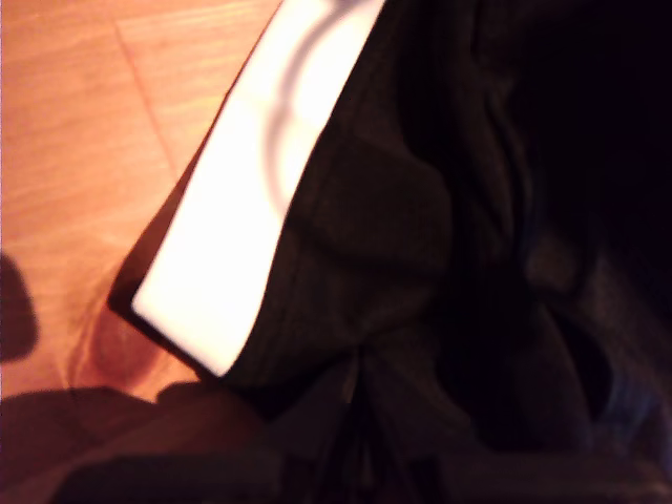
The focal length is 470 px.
1. depth of the spot at pixel (318,449)
1: 36 centimetres
2: 4 centimetres
3: 17 centimetres
4: 8 centimetres
4
2. the spot at pixel (126,368) vs the spot at pixel (446,292), which is further away
1: the spot at pixel (446,292)
2: the spot at pixel (126,368)
1
3. Q: distance between the spot at pixel (170,47) and the spot at pixel (318,449)?
1: 30 centimetres
2: 18 centimetres
3: 11 centimetres
4: 49 centimetres
3
